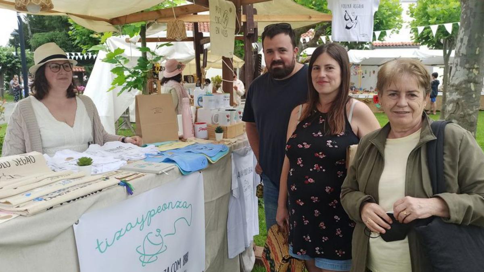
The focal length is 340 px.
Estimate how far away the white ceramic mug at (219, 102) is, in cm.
314.5
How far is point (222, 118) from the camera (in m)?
2.955
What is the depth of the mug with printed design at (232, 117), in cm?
304.7
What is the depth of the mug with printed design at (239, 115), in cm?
320.5
